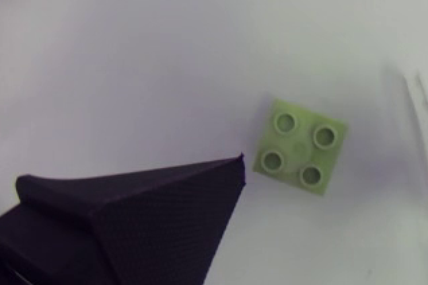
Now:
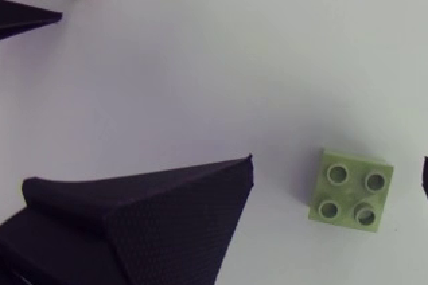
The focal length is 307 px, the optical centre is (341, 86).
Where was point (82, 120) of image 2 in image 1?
out of view
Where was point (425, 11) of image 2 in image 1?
out of view
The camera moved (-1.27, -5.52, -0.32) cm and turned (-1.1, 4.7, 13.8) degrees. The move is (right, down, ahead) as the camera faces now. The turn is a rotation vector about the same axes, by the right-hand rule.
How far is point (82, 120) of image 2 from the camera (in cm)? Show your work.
In image 1: out of view, so can't triangulate
Depth by eye ≈ 13.9 cm
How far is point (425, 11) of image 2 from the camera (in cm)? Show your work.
In image 1: out of view, so can't triangulate
Depth by eye ≈ 15.5 cm
